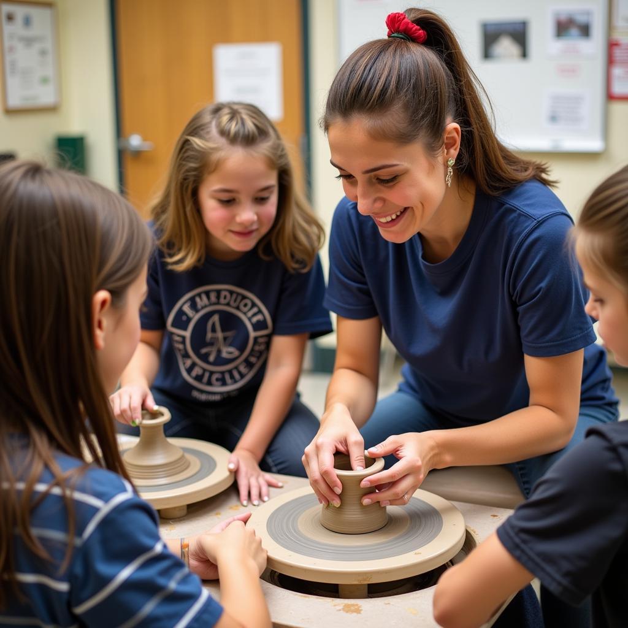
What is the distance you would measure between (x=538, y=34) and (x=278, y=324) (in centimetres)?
237

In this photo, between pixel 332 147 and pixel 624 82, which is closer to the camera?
pixel 332 147

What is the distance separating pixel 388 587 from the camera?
50.8 inches

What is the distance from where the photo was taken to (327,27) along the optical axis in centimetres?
403

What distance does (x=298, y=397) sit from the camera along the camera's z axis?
219 centimetres

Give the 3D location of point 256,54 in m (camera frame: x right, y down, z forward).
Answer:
(-0.31, -1.39, 4.28)

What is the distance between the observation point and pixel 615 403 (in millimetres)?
1850

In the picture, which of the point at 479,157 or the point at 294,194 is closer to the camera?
the point at 479,157

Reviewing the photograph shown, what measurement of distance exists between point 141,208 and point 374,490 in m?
3.75

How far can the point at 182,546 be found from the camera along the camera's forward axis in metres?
1.29

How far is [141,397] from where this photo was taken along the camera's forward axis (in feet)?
5.64

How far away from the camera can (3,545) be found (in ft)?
2.94

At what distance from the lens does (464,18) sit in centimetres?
374

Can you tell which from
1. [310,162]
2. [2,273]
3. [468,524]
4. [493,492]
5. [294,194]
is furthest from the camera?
[310,162]

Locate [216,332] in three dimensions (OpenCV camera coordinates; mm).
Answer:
(-251, 48, 2047)

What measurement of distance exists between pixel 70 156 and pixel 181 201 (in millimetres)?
2923

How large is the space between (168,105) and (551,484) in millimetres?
4045

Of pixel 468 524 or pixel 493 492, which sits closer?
pixel 468 524

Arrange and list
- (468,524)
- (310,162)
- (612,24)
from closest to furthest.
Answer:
(468,524)
(612,24)
(310,162)

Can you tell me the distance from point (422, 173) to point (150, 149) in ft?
11.5

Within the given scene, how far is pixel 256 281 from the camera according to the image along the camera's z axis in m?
2.04

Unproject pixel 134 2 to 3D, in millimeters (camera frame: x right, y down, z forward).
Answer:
(-1021, -1769, 4527)

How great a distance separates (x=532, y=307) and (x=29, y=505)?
0.98m
